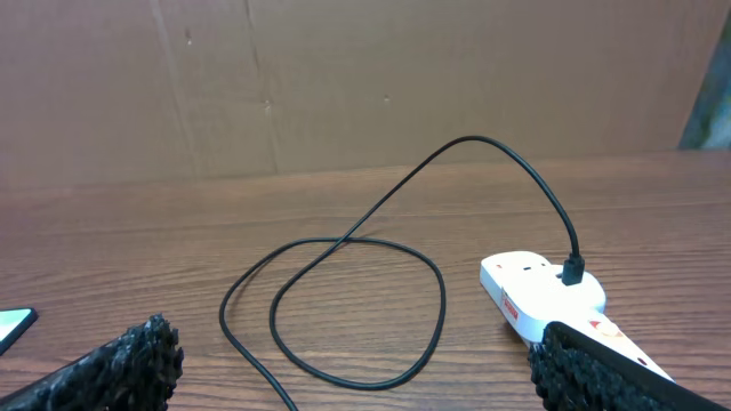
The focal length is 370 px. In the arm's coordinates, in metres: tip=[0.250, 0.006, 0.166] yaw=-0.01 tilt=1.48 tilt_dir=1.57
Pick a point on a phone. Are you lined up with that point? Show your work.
Phone: at (21, 319)
Going straight down, the gripper lands: below the image
Gap right in the image: about -0.350 m
Gap up in the image: about 0.188 m
Image right, in the arm's axes = (cos(yaw), sin(yaw)) = (cos(-0.01), sin(-0.01)) = (1.000, -0.010)
Image up, in the arm's axes = (-sin(yaw), cos(yaw)) = (0.010, 1.000)
Move = gap right * image right + gap up * image up = -0.350 * (1.000, -0.010) + 0.188 * (0.010, 1.000) = (-0.348, 0.192) m
Target = tip + move = (0.250, 0.006) + (-0.348, 0.192) = (-0.098, 0.198) m
Length of the move = sqrt((-0.348)^2 + 0.192^2) = 0.397 m
Lined up (within 0.02 m)? 0.397 >= 0.02, so no
